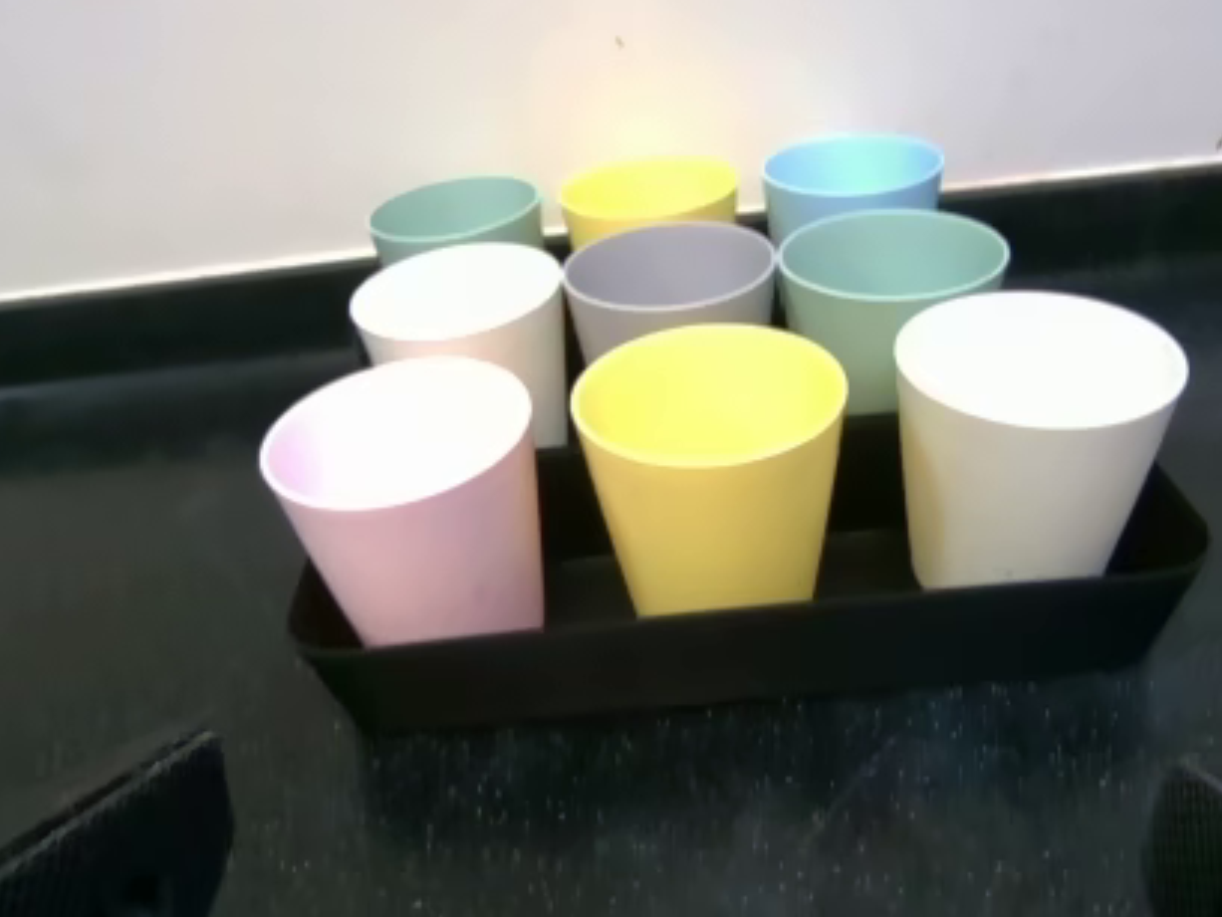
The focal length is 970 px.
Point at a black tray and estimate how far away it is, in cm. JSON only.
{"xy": [885, 634], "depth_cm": 26.9}
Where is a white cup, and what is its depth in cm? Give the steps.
Pixel: (1038, 371)
Opposite edges: (1039, 294), (1051, 578)
Apparent span = sqrt((1051 - 1039)^2 + (578 - 294)^2) = 284 px
Actual span: about 8.4 cm
Depth = focal length * actual span / apparent span = 970 * 8.4 / 284 = 28.7 cm
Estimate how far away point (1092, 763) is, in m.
0.258
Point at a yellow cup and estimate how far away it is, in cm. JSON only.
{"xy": [706, 401], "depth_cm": 29.9}
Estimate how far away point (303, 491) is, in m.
0.264
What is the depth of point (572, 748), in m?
0.282
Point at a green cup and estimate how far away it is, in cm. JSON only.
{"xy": [873, 264], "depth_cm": 37.2}
